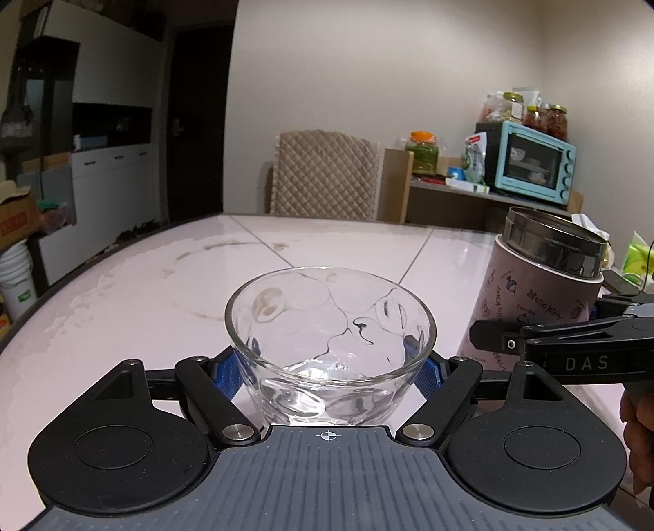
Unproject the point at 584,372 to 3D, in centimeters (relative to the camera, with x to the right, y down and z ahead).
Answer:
(11.4, 4.7, 9.7)

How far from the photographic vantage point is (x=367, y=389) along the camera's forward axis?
86mm

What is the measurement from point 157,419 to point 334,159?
1.22m

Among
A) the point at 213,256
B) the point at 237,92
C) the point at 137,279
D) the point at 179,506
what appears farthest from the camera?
the point at 237,92

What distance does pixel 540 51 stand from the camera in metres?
1.05

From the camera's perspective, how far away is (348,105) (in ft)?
4.02

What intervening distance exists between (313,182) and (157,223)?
2154 mm

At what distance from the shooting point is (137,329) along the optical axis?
228 mm

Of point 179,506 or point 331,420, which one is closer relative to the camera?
point 179,506

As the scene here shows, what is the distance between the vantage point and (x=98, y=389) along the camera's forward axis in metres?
0.07

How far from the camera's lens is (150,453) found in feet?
0.16

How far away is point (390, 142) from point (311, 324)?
4.320ft

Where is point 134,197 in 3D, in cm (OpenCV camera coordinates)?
(-168.6, -61.3, 219.8)

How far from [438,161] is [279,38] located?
93.5cm

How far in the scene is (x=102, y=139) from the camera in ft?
6.06

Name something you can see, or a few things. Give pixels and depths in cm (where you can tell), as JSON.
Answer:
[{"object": "bottle", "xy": [540, 285], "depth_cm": 14.0}, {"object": "teal toaster oven", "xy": [532, 167], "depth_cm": 107.7}, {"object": "quilted chair", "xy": [323, 175], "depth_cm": 118.9}, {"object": "white round table", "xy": [327, 253], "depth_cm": 43.9}, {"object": "clear glass cup", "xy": [330, 339]}]

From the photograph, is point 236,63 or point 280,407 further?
point 236,63

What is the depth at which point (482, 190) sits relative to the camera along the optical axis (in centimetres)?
104.8
